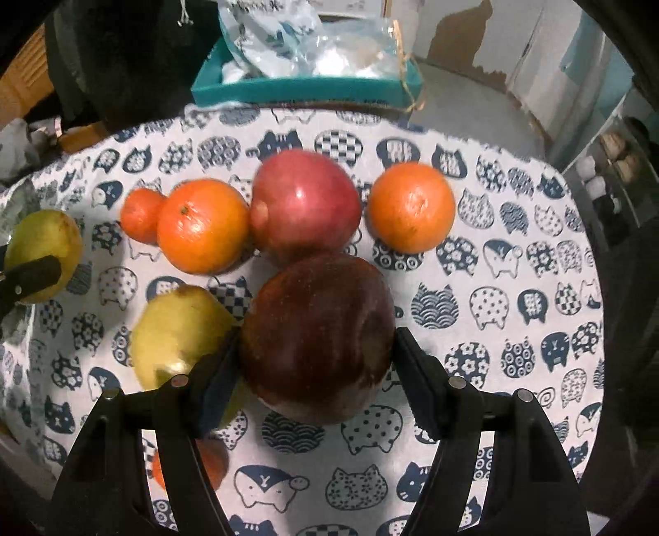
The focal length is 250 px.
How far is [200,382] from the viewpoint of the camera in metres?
0.074

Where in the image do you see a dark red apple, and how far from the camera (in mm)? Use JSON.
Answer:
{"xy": [317, 336], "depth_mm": 85}

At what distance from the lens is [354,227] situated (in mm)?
147

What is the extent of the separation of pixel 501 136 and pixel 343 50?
0.976 metres

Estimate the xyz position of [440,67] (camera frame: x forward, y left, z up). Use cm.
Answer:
(100.9, -70.7, 115.4)

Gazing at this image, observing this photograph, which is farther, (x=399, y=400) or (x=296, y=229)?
(x=399, y=400)

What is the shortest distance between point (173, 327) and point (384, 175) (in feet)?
0.505

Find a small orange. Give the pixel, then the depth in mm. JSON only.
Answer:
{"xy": [212, 459], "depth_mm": 111}

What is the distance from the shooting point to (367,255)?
0.186 meters

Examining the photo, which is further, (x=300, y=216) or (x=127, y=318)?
(x=127, y=318)

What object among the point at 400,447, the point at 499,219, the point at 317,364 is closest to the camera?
the point at 317,364

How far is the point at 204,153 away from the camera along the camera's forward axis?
198 mm

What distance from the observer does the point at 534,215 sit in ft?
0.627

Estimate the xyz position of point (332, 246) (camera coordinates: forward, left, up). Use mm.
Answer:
(140, -8, 11)

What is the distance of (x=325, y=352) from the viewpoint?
0.275ft

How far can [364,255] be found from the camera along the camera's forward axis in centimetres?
18.6

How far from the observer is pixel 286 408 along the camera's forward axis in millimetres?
90

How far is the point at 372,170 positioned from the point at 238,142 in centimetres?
12.0

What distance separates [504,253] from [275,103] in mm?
348
